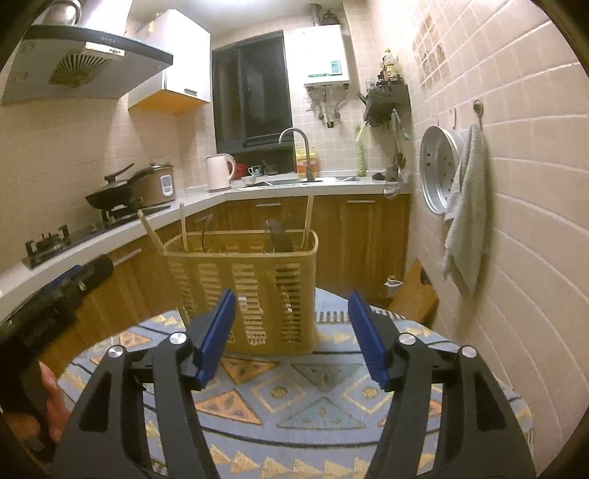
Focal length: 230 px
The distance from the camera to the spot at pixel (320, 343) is 28.6 cm.
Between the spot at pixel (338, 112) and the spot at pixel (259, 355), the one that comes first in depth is the spot at pixel (259, 355).
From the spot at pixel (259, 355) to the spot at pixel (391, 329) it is 23.7 cm.
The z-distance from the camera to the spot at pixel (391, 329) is 8.1 cm.
